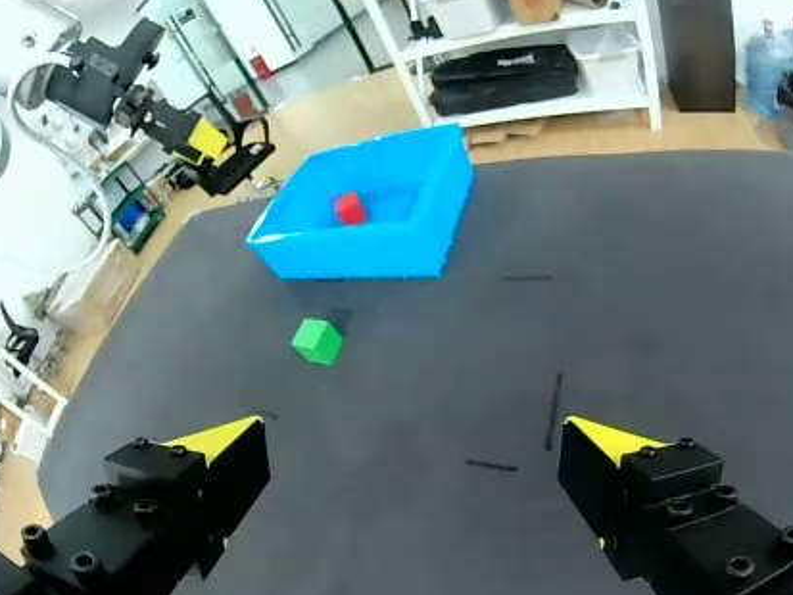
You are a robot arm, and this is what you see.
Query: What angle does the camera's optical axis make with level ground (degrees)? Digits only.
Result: 42
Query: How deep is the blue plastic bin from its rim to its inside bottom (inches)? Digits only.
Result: 2.8
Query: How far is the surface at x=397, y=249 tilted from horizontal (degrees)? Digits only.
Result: 87
